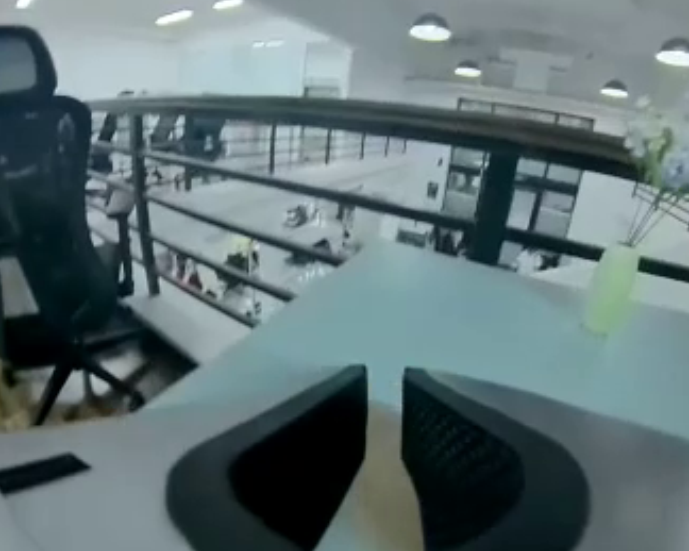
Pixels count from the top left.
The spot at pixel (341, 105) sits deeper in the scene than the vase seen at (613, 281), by 35.3cm.
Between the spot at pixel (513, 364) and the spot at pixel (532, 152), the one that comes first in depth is the spot at pixel (513, 364).
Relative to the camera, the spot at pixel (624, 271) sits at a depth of 34.2cm.
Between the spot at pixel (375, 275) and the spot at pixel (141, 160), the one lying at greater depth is the spot at pixel (141, 160).
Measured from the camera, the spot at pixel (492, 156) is 58.5cm away.
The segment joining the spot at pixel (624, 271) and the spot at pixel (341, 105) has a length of 68.3cm.
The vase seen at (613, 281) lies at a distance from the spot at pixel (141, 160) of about 164.2cm.
